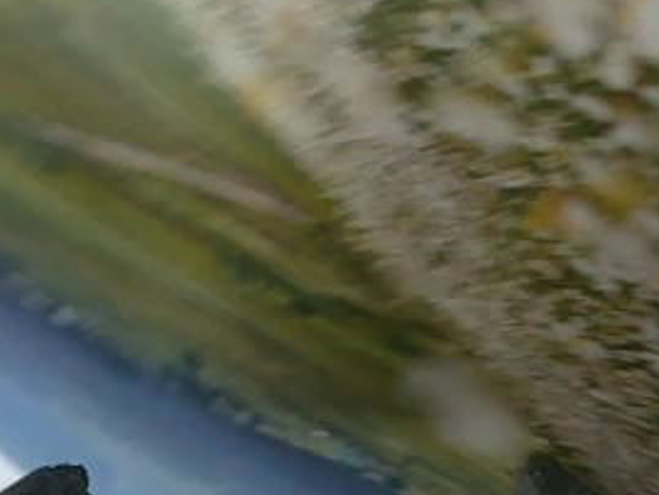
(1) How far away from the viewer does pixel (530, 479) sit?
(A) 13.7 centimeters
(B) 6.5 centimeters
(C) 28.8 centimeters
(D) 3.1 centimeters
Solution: A
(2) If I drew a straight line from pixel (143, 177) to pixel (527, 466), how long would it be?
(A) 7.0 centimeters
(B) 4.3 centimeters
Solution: A
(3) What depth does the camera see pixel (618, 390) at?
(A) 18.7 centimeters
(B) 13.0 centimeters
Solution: B
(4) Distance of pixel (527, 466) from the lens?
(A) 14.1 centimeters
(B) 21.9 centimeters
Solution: A
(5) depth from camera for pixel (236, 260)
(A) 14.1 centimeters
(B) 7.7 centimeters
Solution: A
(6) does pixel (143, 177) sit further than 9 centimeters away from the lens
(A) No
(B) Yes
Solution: B
